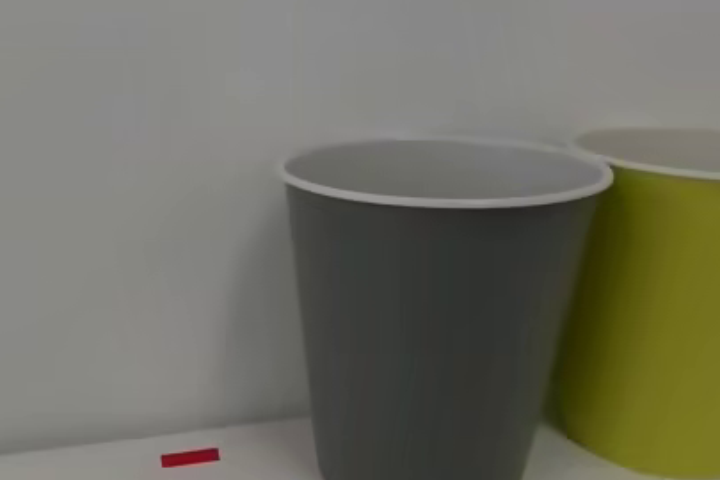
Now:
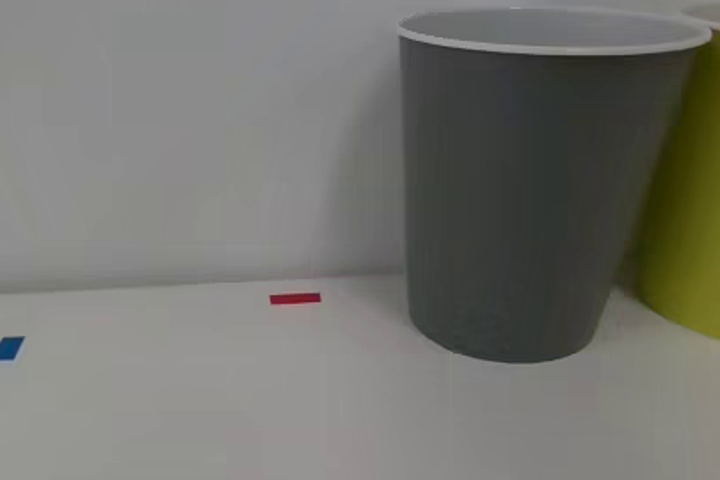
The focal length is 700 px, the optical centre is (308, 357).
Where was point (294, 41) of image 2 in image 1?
[172, 182]
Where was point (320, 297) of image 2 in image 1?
[219, 454]
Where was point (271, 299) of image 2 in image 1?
[162, 460]
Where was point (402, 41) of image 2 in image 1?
[289, 189]
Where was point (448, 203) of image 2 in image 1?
[353, 359]
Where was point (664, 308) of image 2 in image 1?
[592, 444]
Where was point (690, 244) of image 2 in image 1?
[608, 377]
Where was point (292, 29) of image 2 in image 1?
[169, 169]
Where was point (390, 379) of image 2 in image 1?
out of view
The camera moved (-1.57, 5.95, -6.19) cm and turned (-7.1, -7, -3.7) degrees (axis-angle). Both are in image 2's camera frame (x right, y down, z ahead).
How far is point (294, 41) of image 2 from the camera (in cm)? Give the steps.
In image 1: (172, 182)
Lens distortion: small
Without the rotation = (172, 182) rotated by (7.1, 7, 3.7) degrees = (270, 84)
Parallax in y = 84 − 41 = 43 px
Pixels from centre = 84 − 357 = -273 px
Depth = (focal length × move down − pixels from centre × move ahead) ÷ parallax = (700 × 5.95 − (-273) × (-6.19)) ÷ 43 = (4165 − 1689.87) ÷ 43 = 2475.13 ÷ 43 = 57.6 cm
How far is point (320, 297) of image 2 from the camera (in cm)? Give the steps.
In image 1: (219, 454)
Lens distortion: small
Without the rotation = (219, 454) rotated by (7.1, 7, 3.7) degrees = (302, 363)
Parallax in y = 363 − 297 = 66 px
Pixels from centre = 363 − 357 = 6 px
Depth = (focal length × move down − pixels from centre × move ahead) ÷ parallax = (700 × 5.95 − 6 × (-6.19)) ÷ 66 = (4165 − (-37.14)) ÷ 66 = 4202.14 ÷ 66 = 63.7 cm
